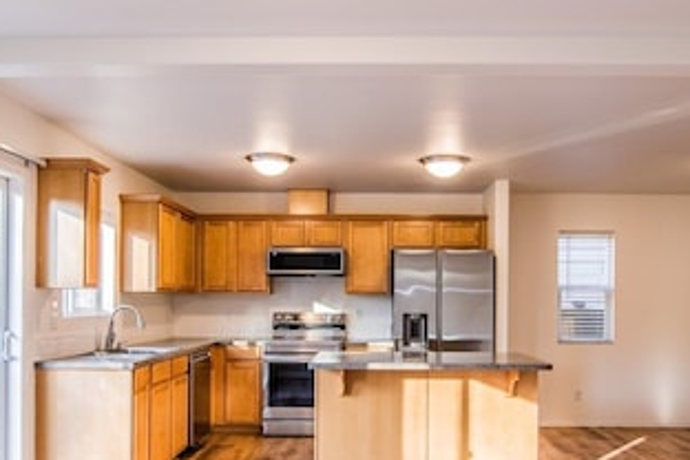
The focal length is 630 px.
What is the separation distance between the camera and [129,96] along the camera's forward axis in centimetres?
375

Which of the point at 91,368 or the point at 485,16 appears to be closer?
the point at 485,16

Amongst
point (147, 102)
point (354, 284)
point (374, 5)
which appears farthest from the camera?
point (354, 284)

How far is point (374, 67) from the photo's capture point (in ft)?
9.56

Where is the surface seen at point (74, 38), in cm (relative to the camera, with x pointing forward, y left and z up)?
(296, 121, 84)

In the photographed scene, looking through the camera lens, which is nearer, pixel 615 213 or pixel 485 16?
pixel 485 16

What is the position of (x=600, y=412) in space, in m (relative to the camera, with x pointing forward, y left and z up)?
(6.44, -2.72, -1.95)

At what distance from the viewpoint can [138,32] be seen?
9.53ft

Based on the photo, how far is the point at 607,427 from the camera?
636 centimetres

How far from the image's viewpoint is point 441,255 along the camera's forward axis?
19.9 feet

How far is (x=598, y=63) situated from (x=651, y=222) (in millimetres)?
4416

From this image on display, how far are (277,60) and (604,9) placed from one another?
1.37 metres

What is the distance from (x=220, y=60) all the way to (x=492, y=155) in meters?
2.75

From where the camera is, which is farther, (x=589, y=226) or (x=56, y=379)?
(x=589, y=226)

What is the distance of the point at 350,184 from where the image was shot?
6.38m

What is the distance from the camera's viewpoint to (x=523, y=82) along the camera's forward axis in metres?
3.44

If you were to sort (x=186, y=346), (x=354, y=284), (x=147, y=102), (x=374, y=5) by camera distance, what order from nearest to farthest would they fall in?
1. (x=374, y=5)
2. (x=147, y=102)
3. (x=186, y=346)
4. (x=354, y=284)

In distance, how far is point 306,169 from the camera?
567cm

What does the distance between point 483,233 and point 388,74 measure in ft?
12.1

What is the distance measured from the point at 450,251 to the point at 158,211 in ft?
8.90

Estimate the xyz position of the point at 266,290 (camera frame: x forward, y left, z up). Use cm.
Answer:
(642, 80, -65)

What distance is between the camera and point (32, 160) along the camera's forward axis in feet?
13.2

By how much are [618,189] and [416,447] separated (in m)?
3.70
